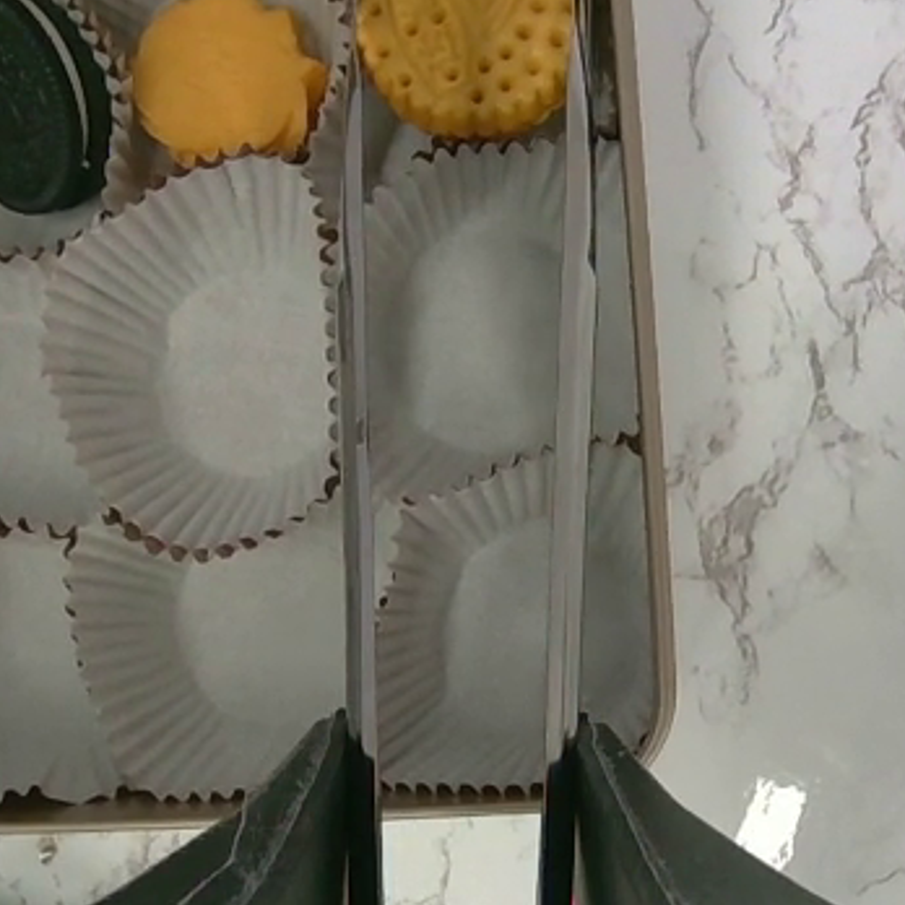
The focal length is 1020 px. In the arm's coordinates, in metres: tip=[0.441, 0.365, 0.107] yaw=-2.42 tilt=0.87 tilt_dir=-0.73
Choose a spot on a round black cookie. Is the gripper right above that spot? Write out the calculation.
Round black cookie: at (22, 89)
Where the gripper would land: (518, 696)
Error right in the picture ≈ -0.104 m
Error up in the picture ≈ 0.133 m
Picture right, in the arm's axes = (cos(yaw), sin(yaw)) = (cos(-2.42), sin(-2.42)) = (-0.751, -0.661)
Picture up, in the arm's axes = (-sin(yaw), cos(yaw)) = (0.661, -0.751)
Move = error right · picture right + error up · picture up = -0.104 · (-0.751, -0.661) + 0.133 · (0.661, -0.751) = (0.166, -0.031) m
Target = tip + move = (0.441, 0.365) + (0.166, -0.031) = (0.607, 0.334) m
Distance to move = √(0.166² + (-0.031)²) = 0.169 m
Lined up (within 0.02 m)? 0.169 ≥ 0.02, so no
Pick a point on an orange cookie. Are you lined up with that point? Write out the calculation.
Orange cookie: at (466, 55)
Where the gripper would land: (518, 696)
Error right in the picture ≈ -0.006 m
Error up in the picture ≈ 0.128 m
Picture right, in the arm's axes = (cos(yaw), sin(yaw)) = (cos(-2.42), sin(-2.42)) = (-0.751, -0.661)
Picture up, in the arm's axes = (-sin(yaw), cos(yaw)) = (0.661, -0.751)
Move = error right · picture right + error up · picture up = -0.006 · (-0.751, -0.661) + 0.128 · (0.661, -0.751) = (0.089, -0.092) m
Target = tip + move = (0.441, 0.365) + (0.089, -0.092) = (0.530, 0.273) m
Distance to move = √(0.089² + (-0.092)²) = 0.128 m
Lined up (within 0.02 m)? 0.128 ≥ 0.02, so no
